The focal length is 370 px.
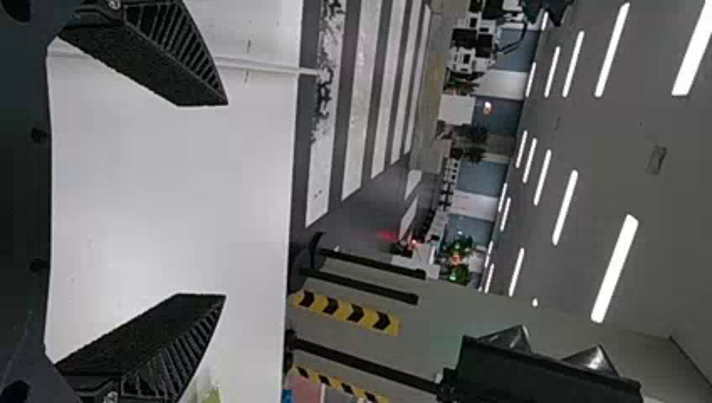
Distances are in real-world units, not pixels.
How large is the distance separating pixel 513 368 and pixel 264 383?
1292mm

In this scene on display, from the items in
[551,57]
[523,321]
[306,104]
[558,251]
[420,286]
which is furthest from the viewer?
[551,57]

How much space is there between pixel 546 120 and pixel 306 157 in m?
8.243

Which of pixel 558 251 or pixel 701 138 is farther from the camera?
pixel 558 251

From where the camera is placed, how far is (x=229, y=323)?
1.775ft

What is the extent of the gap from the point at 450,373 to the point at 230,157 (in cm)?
160.1

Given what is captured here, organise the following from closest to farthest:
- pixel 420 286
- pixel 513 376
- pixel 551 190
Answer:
pixel 513 376 → pixel 420 286 → pixel 551 190

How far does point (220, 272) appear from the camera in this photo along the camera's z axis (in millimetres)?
493

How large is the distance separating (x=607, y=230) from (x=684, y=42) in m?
1.961

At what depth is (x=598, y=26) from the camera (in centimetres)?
611.5

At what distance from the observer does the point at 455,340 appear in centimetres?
241.2

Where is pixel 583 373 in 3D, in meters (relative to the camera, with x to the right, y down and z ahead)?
(0.953, 0.731, 1.513)

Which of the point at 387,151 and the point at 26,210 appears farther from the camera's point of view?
the point at 387,151

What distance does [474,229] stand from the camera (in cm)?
1438.4

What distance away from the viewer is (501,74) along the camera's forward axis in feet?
43.593

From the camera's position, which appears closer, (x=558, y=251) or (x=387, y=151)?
(x=387, y=151)

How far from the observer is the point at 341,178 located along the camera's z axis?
10.535 feet

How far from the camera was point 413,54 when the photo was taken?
5096 millimetres

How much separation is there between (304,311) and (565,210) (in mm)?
4900

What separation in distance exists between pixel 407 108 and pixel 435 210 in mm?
9063

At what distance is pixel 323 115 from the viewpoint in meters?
2.569

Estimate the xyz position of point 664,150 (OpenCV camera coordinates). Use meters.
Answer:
(2.751, -0.443, 3.223)

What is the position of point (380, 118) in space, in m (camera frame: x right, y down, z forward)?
(0.267, -0.902, 4.035)
